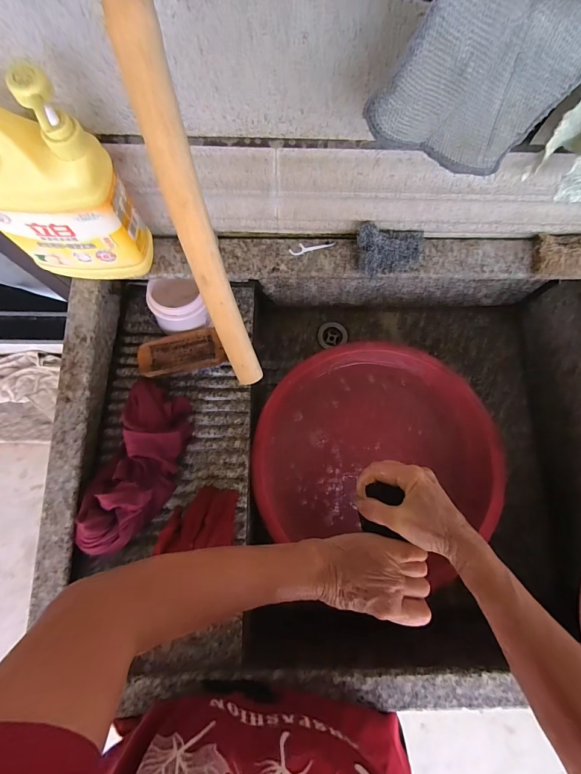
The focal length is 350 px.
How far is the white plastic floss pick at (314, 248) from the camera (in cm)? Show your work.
Edges: (290, 254), (334, 242)
Actual size ≈ 6.7 cm
Apparent size = √((334 - 290)² + (254 - 242)²) = 46 px
Distance from the camera = focal length × actual size / apparent size = 350 × 6.7 / 46 = 51.0 cm
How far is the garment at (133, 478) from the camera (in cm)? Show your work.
Edges: (167, 391), (94, 557)
Actual size ≈ 24.2 cm
Apparent size = √((167 - 94)² + (557 - 391)²) = 181 px
Distance from the camera = focal length × actual size / apparent size = 350 × 24.2 / 181 = 46.8 cm
